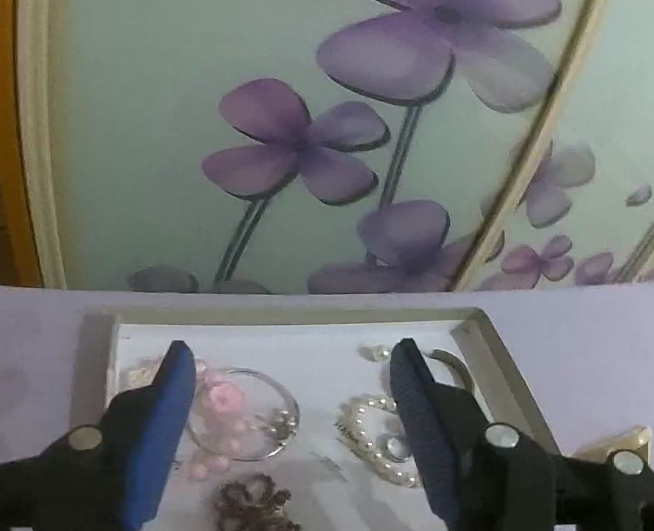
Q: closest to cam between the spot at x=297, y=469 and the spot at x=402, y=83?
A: spot at x=297, y=469
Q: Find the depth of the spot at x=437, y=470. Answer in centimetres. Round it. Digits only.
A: 9
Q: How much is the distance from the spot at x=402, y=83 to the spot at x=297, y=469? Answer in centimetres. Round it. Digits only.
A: 55
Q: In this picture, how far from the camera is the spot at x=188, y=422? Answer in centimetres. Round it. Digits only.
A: 26
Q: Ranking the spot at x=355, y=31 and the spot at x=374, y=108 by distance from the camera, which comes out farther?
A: spot at x=374, y=108
